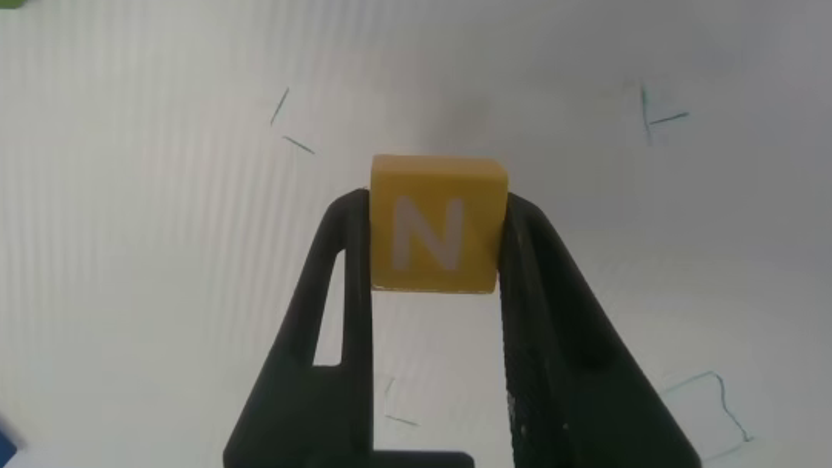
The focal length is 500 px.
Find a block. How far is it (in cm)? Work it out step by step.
Pixel: (435, 194)
Opposite edges: (371, 223), (502, 223)
Size in the image = 502 - 371 = 131 px
Actual size ≈ 2.9 cm
Distance = focal length * actual size / size in the image = 500 * 2.9 / 131 = 11.1 cm
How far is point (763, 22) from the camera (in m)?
0.14
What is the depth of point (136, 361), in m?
0.19
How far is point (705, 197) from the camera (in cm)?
16.6
